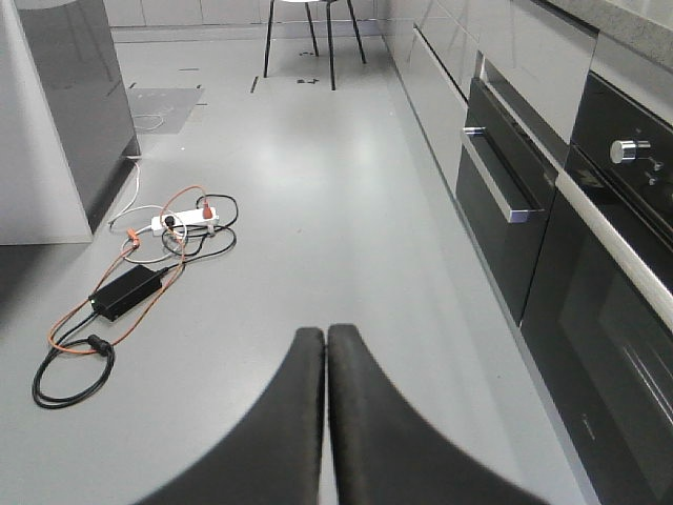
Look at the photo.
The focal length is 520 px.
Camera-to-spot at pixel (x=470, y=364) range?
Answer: Approx. 4 feet.
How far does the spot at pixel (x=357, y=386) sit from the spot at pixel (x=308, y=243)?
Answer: Approx. 5 feet.
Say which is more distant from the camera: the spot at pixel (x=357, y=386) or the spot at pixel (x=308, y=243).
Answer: The spot at pixel (x=308, y=243).
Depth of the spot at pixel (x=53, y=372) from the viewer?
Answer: Approx. 4 feet.
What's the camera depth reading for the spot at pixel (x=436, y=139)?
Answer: Approx. 7 feet.
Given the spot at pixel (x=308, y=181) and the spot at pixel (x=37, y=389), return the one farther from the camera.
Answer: The spot at pixel (x=308, y=181).
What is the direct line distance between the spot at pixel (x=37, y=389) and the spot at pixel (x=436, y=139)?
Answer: Approx. 5 feet.
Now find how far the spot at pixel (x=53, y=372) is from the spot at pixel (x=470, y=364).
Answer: Approx. 3 feet.
